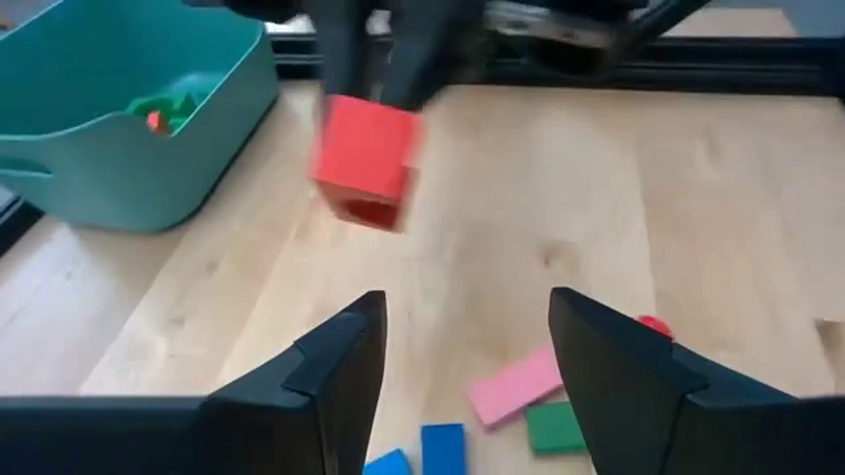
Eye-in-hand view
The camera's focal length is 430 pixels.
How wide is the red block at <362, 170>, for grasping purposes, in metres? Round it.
0.03
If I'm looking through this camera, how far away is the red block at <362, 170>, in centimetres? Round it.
13
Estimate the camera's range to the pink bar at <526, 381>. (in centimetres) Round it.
25
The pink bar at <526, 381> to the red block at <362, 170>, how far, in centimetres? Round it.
18
